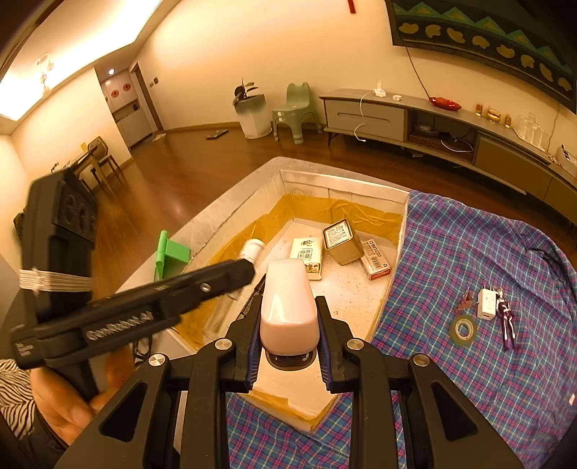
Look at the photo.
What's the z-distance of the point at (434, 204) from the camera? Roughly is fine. 36 centimetres
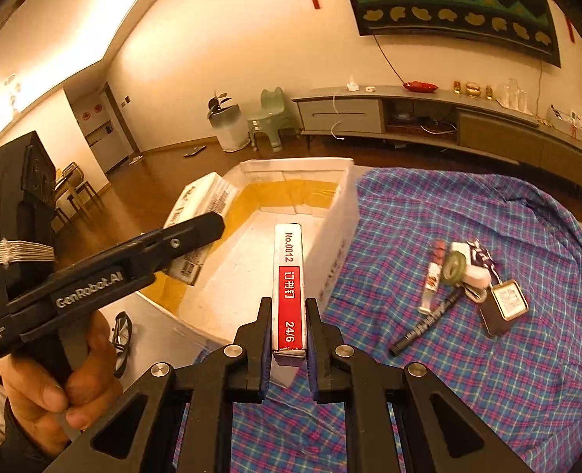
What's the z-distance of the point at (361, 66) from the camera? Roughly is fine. 136 centimetres
